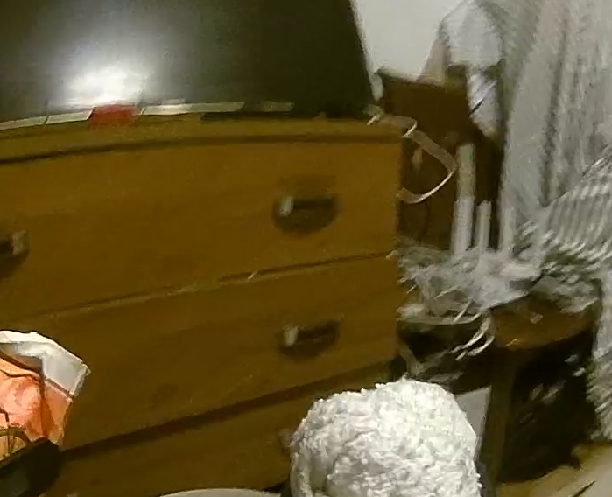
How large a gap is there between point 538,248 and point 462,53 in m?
0.562

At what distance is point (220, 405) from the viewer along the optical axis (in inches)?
28.84

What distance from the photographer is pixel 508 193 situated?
1294mm

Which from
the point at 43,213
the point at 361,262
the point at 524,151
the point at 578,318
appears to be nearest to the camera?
the point at 43,213

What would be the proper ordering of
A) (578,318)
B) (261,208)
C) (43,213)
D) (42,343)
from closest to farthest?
(42,343) → (43,213) → (261,208) → (578,318)

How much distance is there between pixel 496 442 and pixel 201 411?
0.653 metres

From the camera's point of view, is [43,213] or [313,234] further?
[313,234]

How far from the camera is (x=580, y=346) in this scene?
1.073 meters

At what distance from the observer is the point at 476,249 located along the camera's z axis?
127.0 centimetres

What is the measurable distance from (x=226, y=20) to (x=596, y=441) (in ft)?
4.441

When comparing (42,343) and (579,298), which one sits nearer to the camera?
(42,343)

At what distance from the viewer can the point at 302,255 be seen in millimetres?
767

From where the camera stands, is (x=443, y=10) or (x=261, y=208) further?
(x=443, y=10)

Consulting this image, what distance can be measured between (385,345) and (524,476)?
1.860 ft

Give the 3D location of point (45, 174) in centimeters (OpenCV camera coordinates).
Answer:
(-29.8, -9.4, 56.5)

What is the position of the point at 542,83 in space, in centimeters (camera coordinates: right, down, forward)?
(57.5, -44.1, 123.4)

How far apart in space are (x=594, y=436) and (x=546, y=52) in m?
0.996

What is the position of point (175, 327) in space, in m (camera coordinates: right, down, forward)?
(-0.170, 0.097, 0.679)

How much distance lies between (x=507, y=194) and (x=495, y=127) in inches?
7.80

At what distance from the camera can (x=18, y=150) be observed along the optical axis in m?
0.543

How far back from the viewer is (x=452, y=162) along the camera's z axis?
4.379ft

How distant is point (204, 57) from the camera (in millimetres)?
886

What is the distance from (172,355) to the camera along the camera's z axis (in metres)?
0.684
